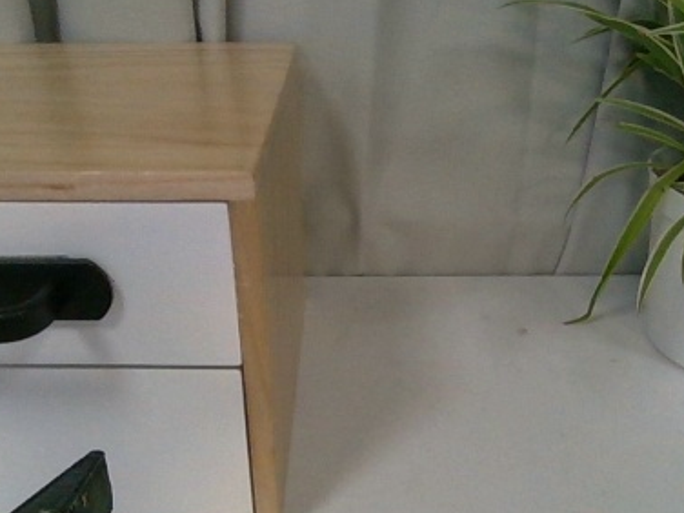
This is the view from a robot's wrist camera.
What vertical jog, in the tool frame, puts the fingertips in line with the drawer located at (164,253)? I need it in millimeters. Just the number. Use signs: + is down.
60

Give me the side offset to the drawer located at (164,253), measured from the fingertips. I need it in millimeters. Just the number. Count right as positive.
-78

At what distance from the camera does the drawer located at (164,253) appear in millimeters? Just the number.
296

